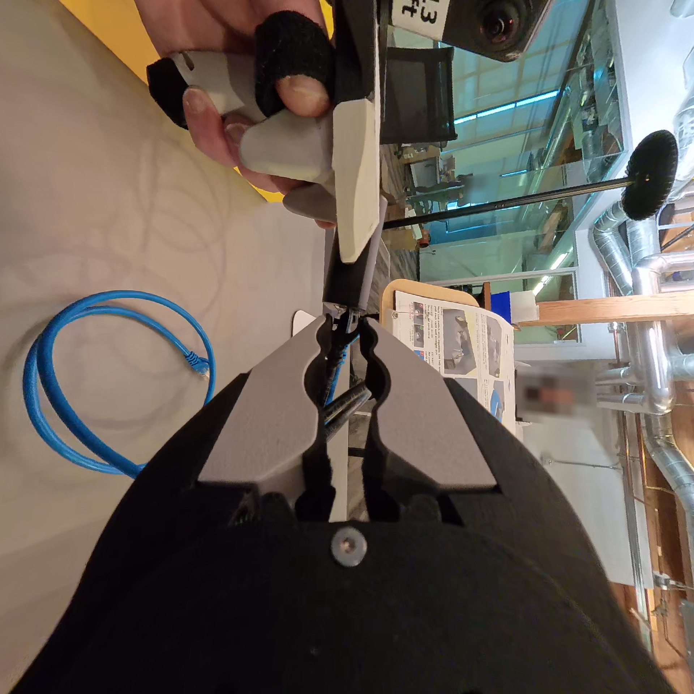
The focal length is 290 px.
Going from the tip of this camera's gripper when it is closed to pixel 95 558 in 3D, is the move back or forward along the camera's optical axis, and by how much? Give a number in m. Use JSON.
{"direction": "back", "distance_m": 0.101}

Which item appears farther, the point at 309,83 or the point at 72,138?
the point at 72,138

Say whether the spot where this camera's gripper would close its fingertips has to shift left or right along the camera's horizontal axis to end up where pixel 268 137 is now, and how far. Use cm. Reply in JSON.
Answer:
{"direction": "left", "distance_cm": 3.3}

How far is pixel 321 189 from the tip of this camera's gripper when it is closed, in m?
0.087

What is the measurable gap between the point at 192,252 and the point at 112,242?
0.083 metres

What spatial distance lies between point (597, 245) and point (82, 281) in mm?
4387

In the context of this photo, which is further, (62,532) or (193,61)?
(62,532)

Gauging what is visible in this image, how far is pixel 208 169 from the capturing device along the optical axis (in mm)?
349

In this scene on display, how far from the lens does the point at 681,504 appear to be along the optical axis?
8.026 feet

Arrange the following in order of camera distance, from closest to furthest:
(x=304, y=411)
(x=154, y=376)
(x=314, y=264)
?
(x=304, y=411) → (x=154, y=376) → (x=314, y=264)

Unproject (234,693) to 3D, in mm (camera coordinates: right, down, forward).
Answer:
(-15, 46, 39)

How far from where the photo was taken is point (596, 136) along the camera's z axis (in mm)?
3870

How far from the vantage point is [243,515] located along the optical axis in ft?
0.197

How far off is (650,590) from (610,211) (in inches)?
162.36

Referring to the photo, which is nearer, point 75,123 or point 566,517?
point 566,517

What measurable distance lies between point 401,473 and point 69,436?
0.870 ft

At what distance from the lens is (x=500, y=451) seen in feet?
0.231

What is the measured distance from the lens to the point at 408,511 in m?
0.058

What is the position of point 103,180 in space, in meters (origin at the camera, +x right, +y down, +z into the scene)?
(-0.202, -0.138, 0.242)

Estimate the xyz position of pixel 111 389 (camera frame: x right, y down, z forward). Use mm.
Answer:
(-197, 35, 243)

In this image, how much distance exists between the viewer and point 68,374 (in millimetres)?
216

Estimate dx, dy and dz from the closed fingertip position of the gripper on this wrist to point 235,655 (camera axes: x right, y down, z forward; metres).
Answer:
(-0.015, 0.056, -0.114)

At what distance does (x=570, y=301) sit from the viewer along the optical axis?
2.480m

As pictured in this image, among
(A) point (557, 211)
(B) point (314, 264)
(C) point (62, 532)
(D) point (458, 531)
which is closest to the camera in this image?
(D) point (458, 531)

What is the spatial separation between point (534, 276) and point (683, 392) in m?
1.884

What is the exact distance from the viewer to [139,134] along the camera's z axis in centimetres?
27.2

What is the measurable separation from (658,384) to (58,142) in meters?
3.553
